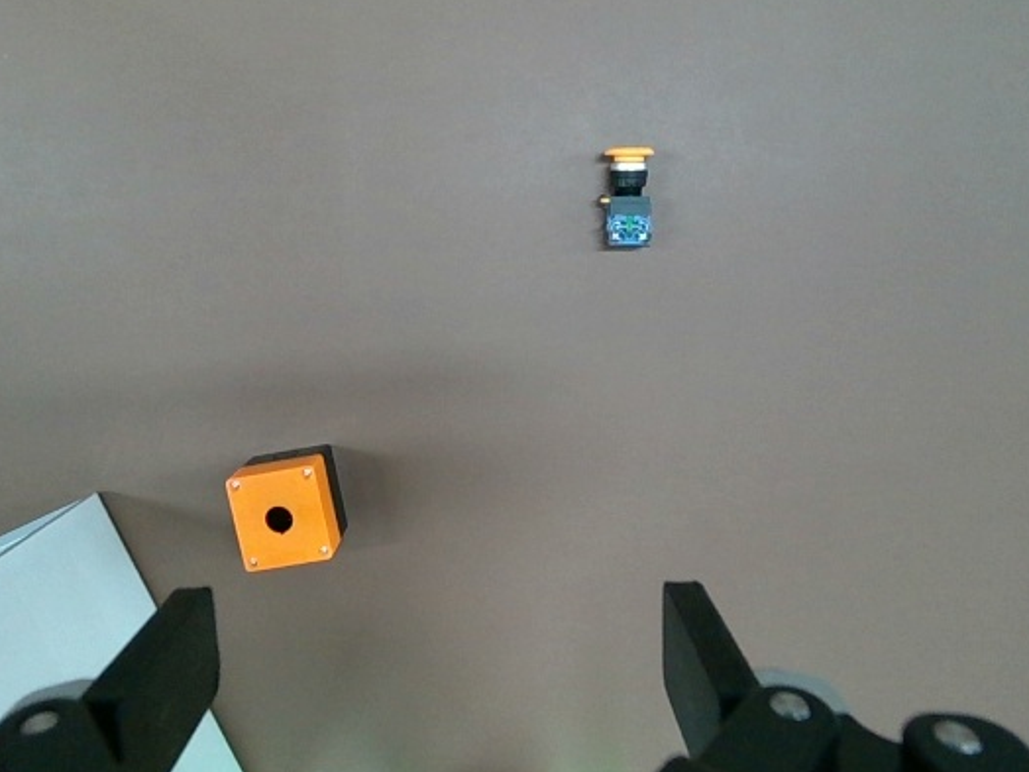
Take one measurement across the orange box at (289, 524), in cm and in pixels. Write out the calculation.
Actual span ≈ 8.6 cm
Endpoints: (277, 455), (297, 563)
Apparent span = √((297 − 277)² + (563 − 455)²) = 110 px
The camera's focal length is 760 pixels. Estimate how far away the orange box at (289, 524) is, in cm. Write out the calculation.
Distance from the camera = focal length × actual span / apparent span = 760 × 8.6 / 110 = 59.4 cm
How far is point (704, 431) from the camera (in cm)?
64.0
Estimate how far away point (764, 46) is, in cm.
60.0
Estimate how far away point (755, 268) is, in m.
0.62
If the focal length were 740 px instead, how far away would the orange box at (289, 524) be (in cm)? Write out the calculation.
Distance from the camera = focal length × actual span / apparent span = 740 × 8.6 / 110 = 57.9 cm
